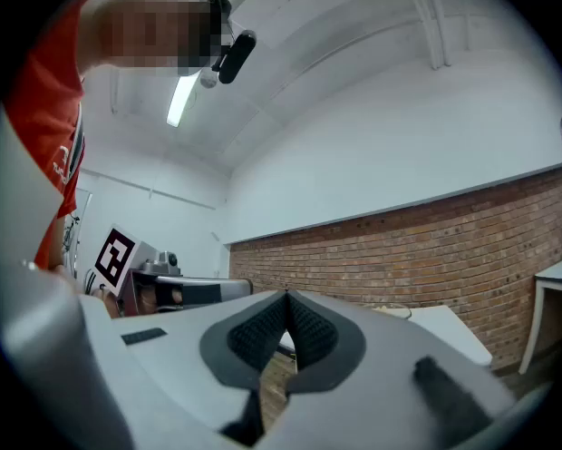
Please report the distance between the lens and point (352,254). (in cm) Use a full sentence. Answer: From where the picture was taken, point (352,254) is about 105.6 cm away.
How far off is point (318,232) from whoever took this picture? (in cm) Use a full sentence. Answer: Point (318,232) sits 133.2 cm from the camera.
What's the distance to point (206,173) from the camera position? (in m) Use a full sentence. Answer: In camera coordinates, point (206,173) has a depth of 2.684 m.
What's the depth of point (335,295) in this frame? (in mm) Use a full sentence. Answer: The range from the camera to point (335,295) is 1070 mm.
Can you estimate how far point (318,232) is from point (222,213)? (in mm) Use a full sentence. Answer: distance from point (222,213) to point (318,232) is roughly 2204 mm
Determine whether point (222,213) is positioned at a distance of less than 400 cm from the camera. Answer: Yes
